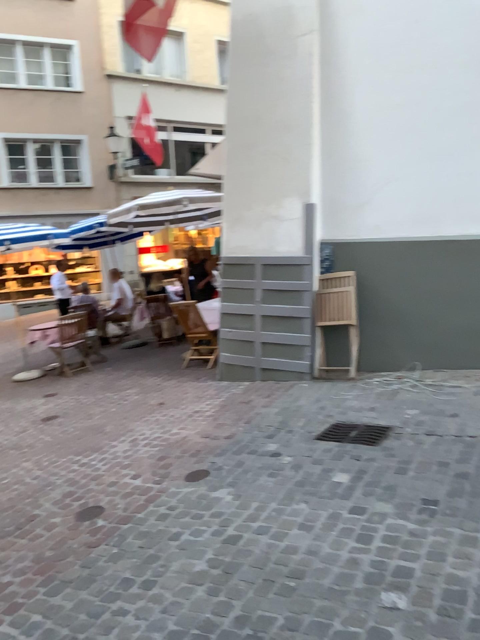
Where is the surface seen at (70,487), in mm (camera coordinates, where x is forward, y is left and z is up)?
(3641, 1153, -1191)

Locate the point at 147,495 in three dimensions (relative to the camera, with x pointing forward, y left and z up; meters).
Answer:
(3.33, 0.57, -1.14)

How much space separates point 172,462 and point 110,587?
1379 mm

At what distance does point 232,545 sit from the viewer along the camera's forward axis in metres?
2.61

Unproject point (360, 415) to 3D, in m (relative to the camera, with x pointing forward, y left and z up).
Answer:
(4.18, -0.95, -0.80)

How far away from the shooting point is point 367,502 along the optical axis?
281 cm

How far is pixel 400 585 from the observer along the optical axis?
2.13 m

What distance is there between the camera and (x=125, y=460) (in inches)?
157

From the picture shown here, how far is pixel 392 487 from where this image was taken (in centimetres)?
293

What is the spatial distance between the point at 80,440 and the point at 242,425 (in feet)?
4.71

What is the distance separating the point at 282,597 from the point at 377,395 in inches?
104

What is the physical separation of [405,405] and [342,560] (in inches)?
82.5

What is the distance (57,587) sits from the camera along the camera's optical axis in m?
2.50

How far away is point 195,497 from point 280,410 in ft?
5.00

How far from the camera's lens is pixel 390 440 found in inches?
141

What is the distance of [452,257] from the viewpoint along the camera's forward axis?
15.6 feet

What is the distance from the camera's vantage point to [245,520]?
2.83m
